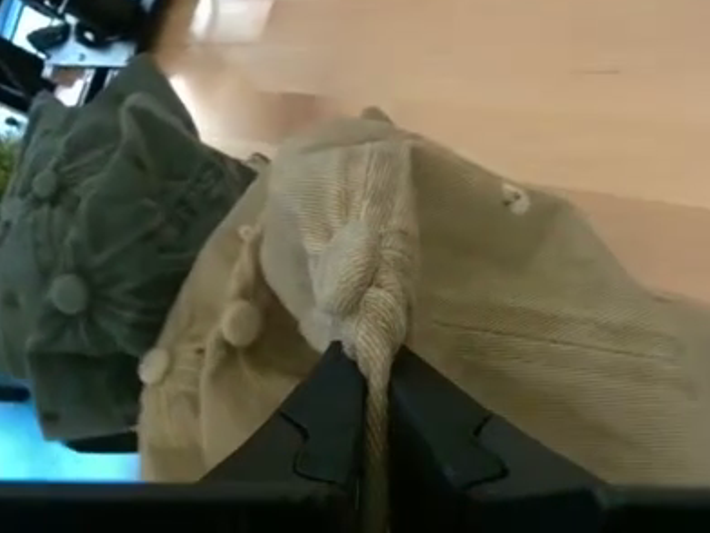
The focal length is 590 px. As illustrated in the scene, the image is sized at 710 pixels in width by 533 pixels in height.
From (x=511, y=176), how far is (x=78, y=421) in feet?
0.95

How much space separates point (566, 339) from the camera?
16.8cm

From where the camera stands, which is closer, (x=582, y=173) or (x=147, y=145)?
(x=147, y=145)

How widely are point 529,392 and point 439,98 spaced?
0.30 meters

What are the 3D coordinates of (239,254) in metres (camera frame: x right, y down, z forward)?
(-0.048, -0.005, 0.241)

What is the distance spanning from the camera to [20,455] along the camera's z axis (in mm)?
2104

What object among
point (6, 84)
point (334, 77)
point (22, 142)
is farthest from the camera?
point (6, 84)

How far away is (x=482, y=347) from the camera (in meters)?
0.17

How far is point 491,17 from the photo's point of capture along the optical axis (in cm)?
41.5

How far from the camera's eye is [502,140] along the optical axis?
0.39 meters

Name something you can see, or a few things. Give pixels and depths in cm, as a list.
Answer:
- tan hat (489, 321): 16.7 cm

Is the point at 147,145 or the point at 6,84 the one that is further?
the point at 6,84

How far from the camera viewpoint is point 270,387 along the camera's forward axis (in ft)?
0.68

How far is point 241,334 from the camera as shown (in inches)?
8.06

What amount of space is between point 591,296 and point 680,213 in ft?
0.62

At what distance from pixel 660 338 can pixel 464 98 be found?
0.28 m

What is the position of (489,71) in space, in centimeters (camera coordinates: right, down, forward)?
(9.1, -13.3, 40.5)

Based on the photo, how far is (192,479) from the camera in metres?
0.24
